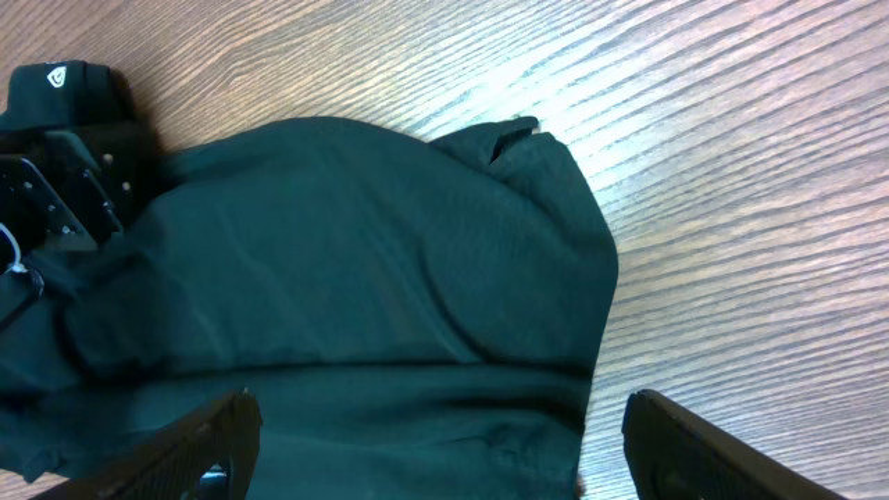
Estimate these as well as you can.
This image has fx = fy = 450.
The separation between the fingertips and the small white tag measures 39.9 cm.
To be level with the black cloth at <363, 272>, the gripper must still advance 19.8 cm.
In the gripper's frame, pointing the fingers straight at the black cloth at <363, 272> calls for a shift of 5.3 cm to the left and 7.0 cm down.
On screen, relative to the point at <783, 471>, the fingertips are higher.
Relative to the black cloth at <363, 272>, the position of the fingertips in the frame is lower.
